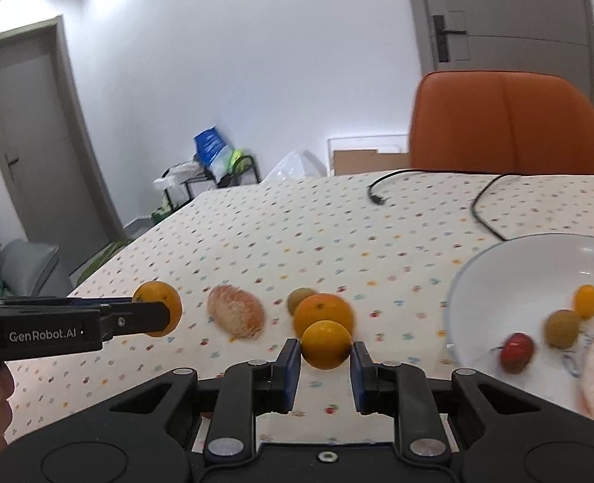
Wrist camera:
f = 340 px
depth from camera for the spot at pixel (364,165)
About 5.6 ft.

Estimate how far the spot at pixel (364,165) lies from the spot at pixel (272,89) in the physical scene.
About 2.2 ft.

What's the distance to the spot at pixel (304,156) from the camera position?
About 6.2 ft.

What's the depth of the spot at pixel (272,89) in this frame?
About 5.8 ft.

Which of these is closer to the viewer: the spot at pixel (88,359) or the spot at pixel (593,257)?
The spot at pixel (593,257).

